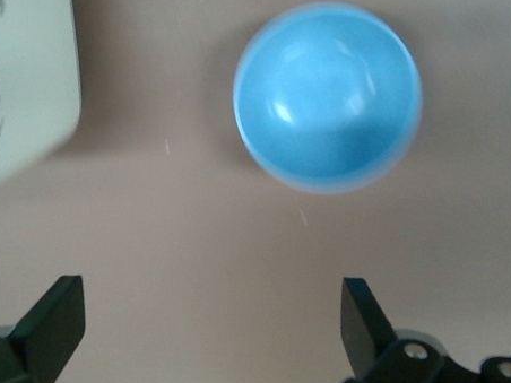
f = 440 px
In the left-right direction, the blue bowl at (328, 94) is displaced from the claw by 3.2 inches right.
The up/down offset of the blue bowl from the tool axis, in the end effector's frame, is 3.2 inches up.
